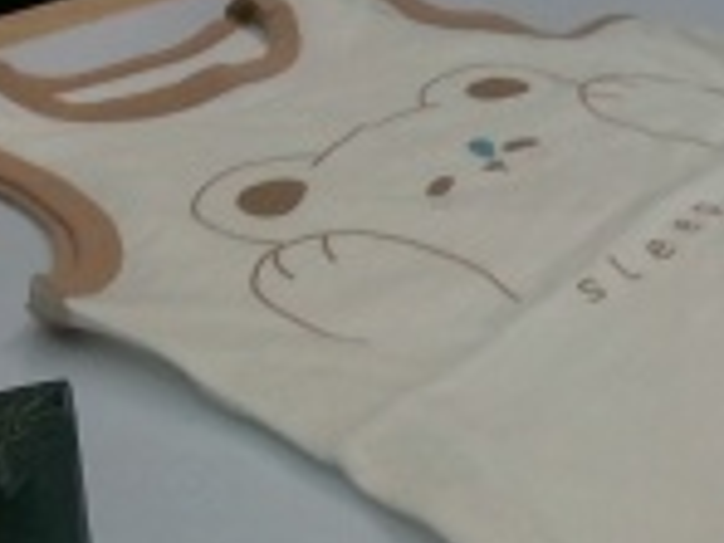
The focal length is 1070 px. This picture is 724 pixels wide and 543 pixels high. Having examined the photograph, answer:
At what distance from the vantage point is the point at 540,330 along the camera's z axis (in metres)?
0.263

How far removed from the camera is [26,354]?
27.3 centimetres

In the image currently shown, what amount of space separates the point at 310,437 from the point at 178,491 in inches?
1.18

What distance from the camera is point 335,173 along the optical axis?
346mm

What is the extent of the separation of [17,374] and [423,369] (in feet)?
0.316

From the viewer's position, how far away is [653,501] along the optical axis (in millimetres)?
208

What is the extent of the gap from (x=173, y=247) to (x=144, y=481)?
97 millimetres

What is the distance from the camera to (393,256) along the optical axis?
300 millimetres

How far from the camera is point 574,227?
308mm

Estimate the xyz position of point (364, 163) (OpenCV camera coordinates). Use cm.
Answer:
(0.2, -3.4, 35.2)

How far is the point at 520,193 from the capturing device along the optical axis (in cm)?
32.8

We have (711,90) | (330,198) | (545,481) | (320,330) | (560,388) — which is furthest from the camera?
(711,90)

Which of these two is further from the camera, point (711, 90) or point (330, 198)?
point (711, 90)

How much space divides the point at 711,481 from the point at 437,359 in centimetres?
7.4

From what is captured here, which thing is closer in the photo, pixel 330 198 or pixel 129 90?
pixel 330 198

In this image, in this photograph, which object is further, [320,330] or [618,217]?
[618,217]

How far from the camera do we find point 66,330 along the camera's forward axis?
0.920 ft

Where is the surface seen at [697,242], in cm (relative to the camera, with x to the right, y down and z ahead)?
(9.5, -0.9, 29.4)

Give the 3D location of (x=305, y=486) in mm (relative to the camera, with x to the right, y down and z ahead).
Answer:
(-11, 45, 223)

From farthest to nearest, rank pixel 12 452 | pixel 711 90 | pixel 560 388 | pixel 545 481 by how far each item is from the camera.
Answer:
pixel 711 90, pixel 560 388, pixel 545 481, pixel 12 452

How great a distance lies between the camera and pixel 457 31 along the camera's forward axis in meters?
0.450

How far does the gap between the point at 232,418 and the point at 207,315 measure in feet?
0.139

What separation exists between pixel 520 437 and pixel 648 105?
0.195 meters
